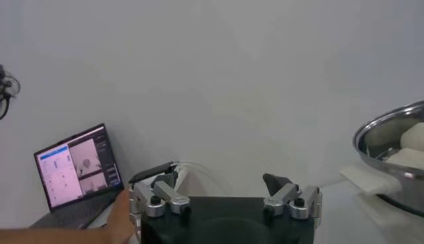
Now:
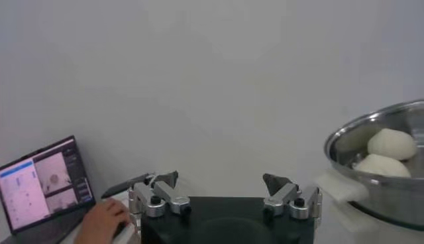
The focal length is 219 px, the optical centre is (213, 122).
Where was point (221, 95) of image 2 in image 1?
[246, 86]
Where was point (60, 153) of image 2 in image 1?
[92, 139]
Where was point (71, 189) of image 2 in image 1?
[102, 174]
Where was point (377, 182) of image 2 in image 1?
[411, 175]
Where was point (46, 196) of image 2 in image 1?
[80, 178]
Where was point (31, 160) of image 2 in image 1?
[66, 145]
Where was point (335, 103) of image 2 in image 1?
[365, 95]
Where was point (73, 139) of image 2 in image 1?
[104, 127]
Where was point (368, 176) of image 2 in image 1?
[401, 168]
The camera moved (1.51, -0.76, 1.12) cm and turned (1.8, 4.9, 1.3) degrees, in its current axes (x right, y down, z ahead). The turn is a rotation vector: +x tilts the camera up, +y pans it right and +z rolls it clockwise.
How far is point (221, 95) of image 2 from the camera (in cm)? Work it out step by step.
In image 1: (246, 86)
Lens distortion: small
Without the rotation = (246, 86) rotated by (-1.8, -4.9, -1.3) degrees = (226, 93)
Shift in x = 226 - 221 = 5 px, too small to triangulate
Depth ≈ 66.5 cm
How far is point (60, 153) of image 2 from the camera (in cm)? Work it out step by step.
In image 1: (92, 139)
Lens distortion: small
Without the rotation = (92, 139) rotated by (-1.8, -4.9, -1.3) degrees = (66, 150)
Shift in x = 66 - 60 = 6 px, too small to triangulate
Depth ≈ 73.0 cm
